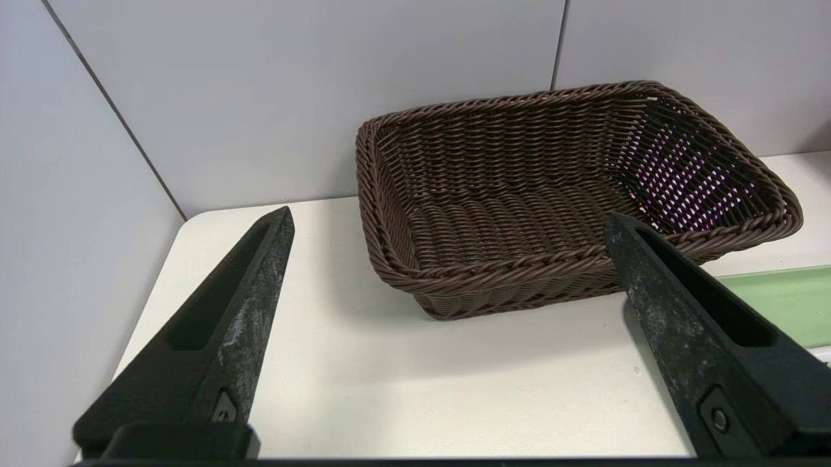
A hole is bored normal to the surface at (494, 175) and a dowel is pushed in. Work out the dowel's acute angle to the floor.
roughly 10 degrees
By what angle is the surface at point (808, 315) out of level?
roughly 1 degree
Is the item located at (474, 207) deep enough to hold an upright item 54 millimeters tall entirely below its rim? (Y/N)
Y
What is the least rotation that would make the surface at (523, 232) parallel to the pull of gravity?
roughly 89 degrees
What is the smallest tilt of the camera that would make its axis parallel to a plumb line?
roughly 45 degrees
